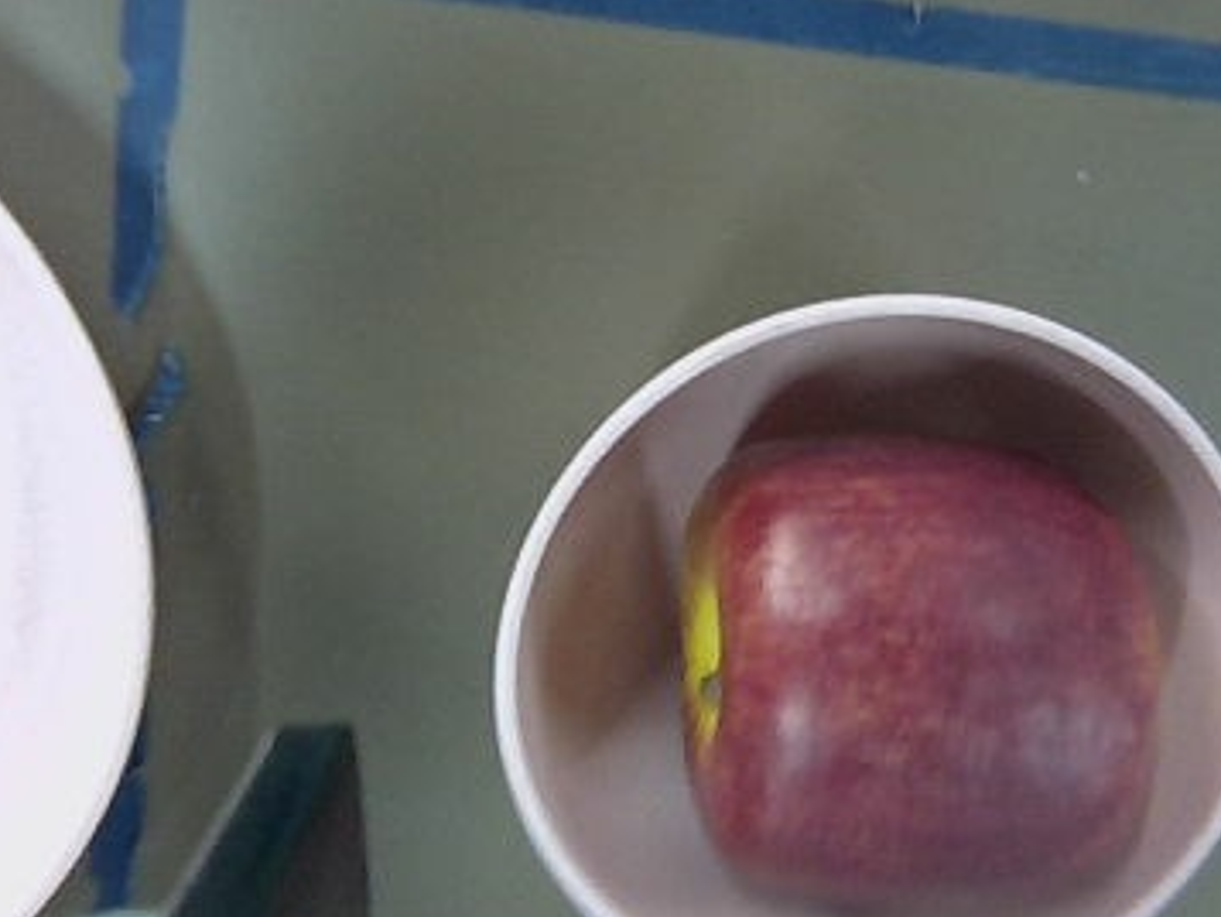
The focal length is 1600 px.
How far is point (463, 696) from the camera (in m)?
0.294
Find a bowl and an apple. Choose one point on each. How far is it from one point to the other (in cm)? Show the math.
Bowl: pixel (935, 364), depth ≈ 26.1 cm
Apple: pixel (918, 627), depth ≈ 22.5 cm
Difference across the image ≈ 3.8 cm
Depth difference = 26.1 − 22.5 = 3.6 cm
Total distance = √(difference across the image² + depth difference²) = √(3.8² + 3.6²) = 5.2 cm
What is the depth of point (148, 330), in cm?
27.3
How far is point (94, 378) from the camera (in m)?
0.245
